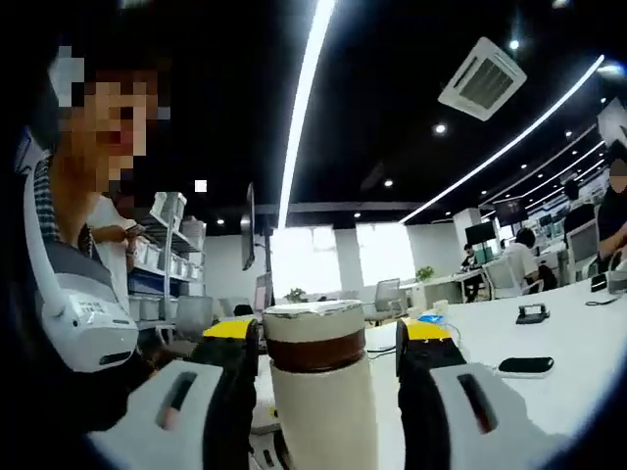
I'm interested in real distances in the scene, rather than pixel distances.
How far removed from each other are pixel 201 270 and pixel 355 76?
3369 millimetres

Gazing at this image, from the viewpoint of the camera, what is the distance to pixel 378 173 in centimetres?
361.2

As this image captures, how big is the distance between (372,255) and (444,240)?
7.310ft

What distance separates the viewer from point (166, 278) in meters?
1.653

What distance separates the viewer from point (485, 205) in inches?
176.52

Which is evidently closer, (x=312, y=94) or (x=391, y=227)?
(x=312, y=94)

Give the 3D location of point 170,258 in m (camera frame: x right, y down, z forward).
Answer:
(-1.725, 0.311, 1.880)

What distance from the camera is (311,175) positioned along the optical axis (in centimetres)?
349.7

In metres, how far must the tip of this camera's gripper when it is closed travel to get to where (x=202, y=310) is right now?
2.105

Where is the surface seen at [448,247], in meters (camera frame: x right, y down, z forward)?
(3.569, 0.470, 5.114)

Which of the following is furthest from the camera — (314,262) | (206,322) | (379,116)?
(314,262)

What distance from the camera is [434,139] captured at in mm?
2735

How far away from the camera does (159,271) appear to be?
5.054 ft

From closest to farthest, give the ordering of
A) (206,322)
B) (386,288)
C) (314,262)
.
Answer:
(206,322) → (386,288) → (314,262)

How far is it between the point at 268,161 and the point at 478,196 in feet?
17.692

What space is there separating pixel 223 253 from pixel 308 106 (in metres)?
3.656

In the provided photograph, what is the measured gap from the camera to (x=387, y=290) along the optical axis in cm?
289.6

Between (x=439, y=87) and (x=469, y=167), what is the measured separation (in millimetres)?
2379

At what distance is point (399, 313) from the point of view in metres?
2.500

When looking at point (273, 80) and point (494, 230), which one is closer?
point (273, 80)

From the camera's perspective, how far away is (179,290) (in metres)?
2.378

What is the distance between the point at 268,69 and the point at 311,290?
4.236 m

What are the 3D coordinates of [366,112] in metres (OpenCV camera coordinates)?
(0.558, -1.501, 2.270)

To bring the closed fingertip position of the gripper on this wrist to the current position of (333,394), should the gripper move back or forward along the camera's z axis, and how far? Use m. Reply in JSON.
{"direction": "back", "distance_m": 0.053}

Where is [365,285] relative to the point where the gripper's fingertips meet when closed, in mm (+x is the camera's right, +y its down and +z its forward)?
(1033, 1266, 4685)

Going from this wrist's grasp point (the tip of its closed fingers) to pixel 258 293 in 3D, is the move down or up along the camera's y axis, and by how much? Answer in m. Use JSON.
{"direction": "down", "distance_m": 0.312}
